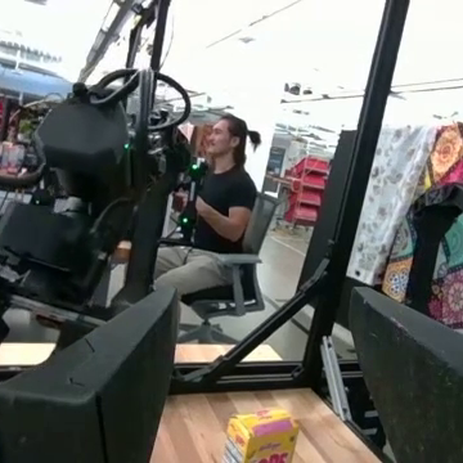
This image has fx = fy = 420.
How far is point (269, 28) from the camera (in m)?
4.903
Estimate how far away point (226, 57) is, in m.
4.939
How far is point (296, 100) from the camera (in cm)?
511.2
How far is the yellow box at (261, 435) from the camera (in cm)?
50.6
